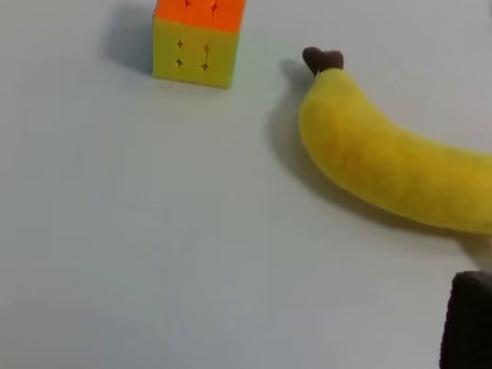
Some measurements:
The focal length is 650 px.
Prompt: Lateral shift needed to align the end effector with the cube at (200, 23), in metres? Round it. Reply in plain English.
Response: The off-center distance of the cube at (200, 23) from the gripper centerline is 0.03 metres to the right.

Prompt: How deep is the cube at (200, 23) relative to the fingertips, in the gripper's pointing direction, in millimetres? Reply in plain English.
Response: Along where the gripper points, the separation between its tips and the cube at (200, 23) is 312 millimetres.

